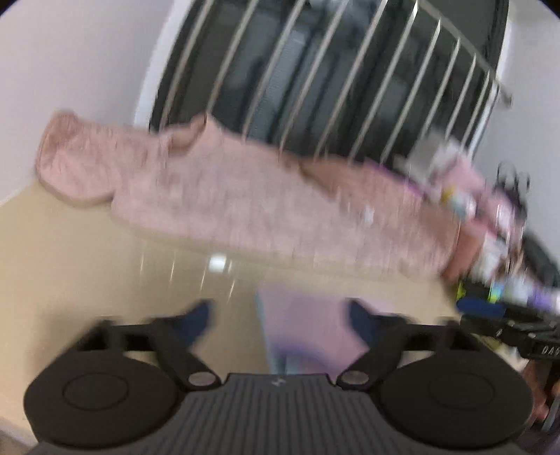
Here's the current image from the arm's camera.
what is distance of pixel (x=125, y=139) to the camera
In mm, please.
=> 518 millimeters.
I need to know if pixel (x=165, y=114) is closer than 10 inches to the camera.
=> No.
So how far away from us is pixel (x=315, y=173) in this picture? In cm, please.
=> 79 centimeters.
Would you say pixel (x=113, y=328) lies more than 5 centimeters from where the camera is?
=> Yes.
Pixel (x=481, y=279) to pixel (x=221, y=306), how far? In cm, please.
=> 57 centimeters.
